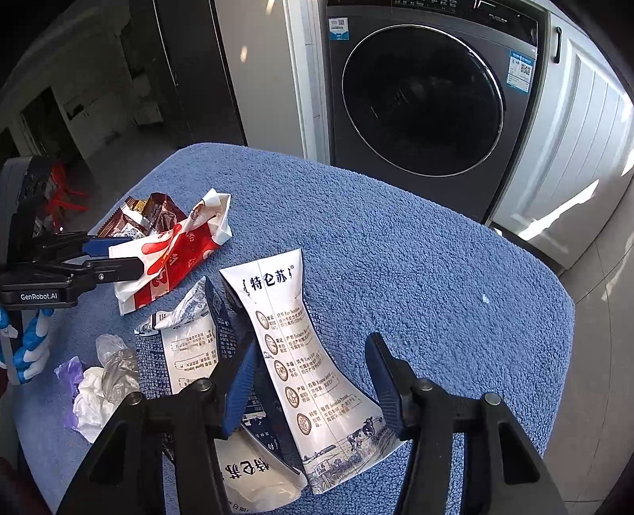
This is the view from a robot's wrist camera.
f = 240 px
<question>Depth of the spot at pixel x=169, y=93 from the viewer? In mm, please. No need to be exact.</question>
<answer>971 mm.</answer>
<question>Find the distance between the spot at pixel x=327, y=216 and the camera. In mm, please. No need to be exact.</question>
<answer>Depth: 206 mm.</answer>
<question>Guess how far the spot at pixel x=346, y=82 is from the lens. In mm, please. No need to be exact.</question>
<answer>The camera is 554 mm from the spot at pixel x=346, y=82.</answer>
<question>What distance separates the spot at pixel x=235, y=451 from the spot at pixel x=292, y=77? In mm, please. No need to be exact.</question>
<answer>Roughly 851 mm.</answer>
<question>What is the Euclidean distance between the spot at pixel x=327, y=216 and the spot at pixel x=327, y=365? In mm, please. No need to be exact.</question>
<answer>Straight line: 136 mm.</answer>
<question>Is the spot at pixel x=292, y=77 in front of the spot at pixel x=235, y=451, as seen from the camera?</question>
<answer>No.</answer>
